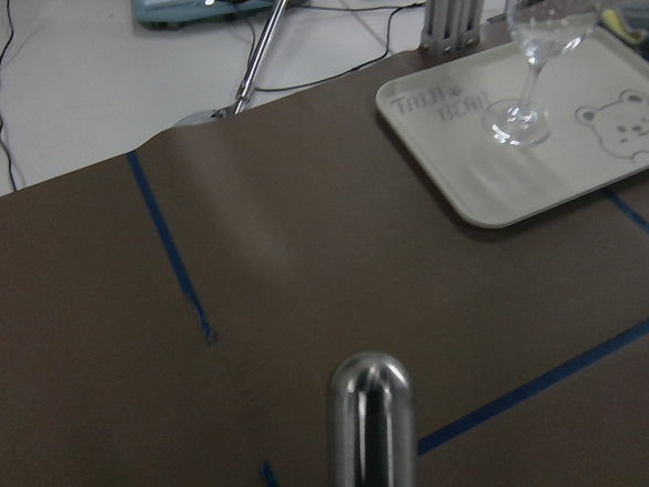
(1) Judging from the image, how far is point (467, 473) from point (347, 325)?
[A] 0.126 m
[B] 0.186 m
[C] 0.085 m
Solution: A
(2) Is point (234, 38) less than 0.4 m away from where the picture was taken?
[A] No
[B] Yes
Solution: A
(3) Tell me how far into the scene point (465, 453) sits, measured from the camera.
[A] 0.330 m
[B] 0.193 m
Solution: A
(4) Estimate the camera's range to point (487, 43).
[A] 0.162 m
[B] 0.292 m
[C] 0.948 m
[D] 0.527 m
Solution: D
